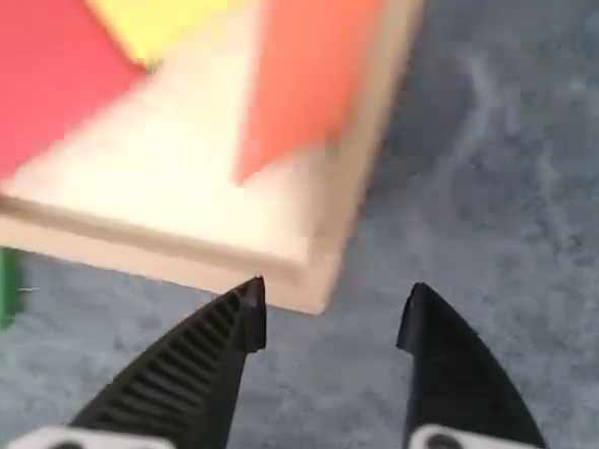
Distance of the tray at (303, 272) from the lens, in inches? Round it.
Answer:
Somewhere near 6 in.
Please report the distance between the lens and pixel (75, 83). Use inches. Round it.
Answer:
5 in from the camera.
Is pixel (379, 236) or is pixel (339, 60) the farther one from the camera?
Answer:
Farther: pixel (379, 236)
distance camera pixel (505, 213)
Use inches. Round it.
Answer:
Somewhere near 5 in.
